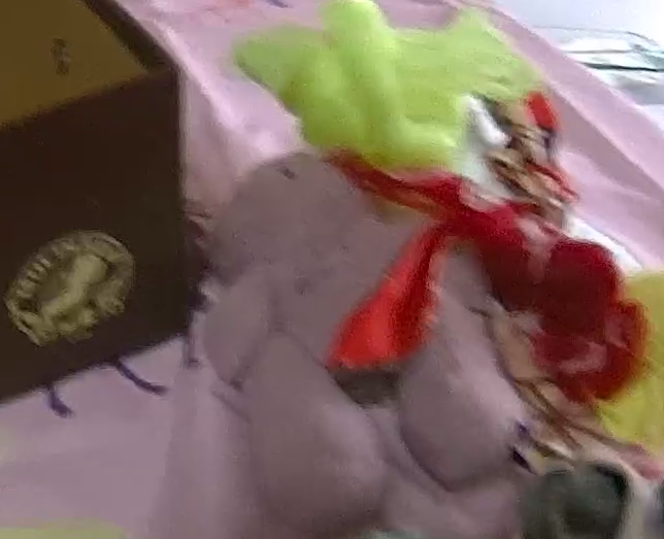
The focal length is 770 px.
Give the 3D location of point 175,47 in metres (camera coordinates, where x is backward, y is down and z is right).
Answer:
(-0.469, -0.143, -0.098)

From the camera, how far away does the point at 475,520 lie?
230mm

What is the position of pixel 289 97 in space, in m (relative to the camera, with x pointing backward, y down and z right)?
(-0.285, -0.065, -0.016)

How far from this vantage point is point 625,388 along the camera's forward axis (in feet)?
0.849

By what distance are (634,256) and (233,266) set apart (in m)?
0.202

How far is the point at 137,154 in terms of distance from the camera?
224 millimetres

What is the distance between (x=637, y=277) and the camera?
27.4cm

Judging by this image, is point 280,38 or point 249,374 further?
point 280,38

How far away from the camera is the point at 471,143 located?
0.321 meters

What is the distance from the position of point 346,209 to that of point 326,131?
0.032 meters

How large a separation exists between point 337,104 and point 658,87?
65.9 cm

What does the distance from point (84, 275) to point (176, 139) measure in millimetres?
51

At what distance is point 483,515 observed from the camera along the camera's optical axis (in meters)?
0.231

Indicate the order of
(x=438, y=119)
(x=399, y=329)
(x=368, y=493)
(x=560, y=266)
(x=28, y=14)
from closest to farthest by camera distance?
(x=368, y=493), (x=399, y=329), (x=560, y=266), (x=438, y=119), (x=28, y=14)

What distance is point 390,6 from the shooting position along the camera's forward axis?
23.06 inches

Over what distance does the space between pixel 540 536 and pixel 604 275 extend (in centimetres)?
10.9

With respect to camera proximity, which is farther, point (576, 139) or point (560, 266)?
point (576, 139)

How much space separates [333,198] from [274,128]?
14.9 centimetres

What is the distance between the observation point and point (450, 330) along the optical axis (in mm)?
242

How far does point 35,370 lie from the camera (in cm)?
24.7

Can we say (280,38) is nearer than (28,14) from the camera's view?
Yes

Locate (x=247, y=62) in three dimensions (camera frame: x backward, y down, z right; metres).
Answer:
(-0.273, -0.076, -0.030)

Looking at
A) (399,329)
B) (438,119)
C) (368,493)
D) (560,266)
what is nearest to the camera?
(368,493)
